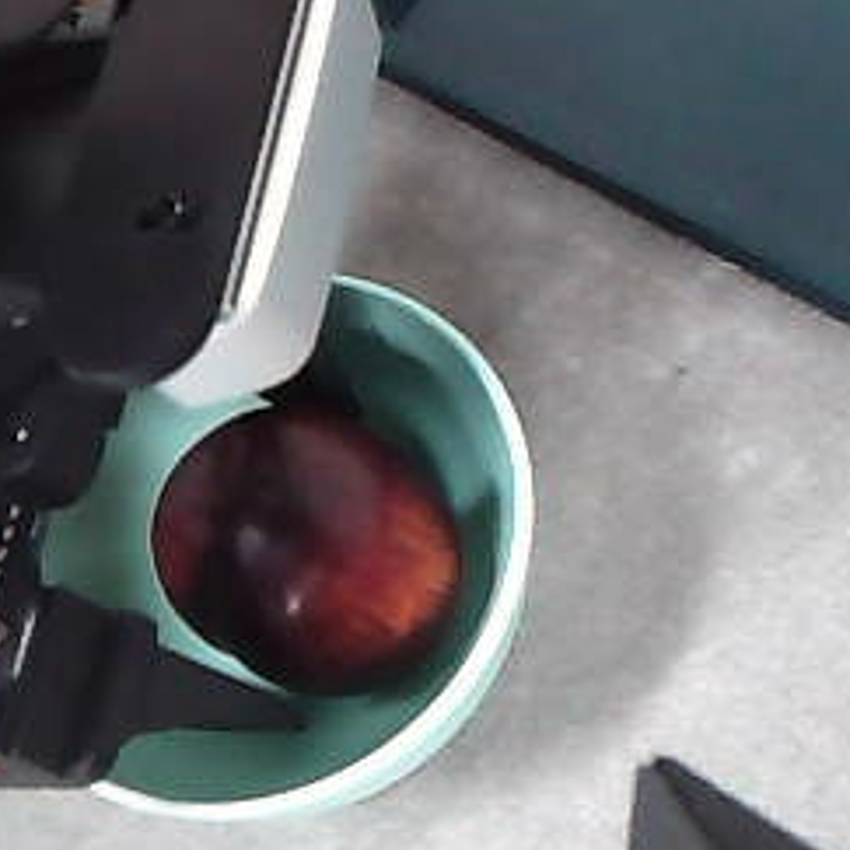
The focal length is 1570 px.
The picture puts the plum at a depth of 12 inches.
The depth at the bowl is 13 inches.
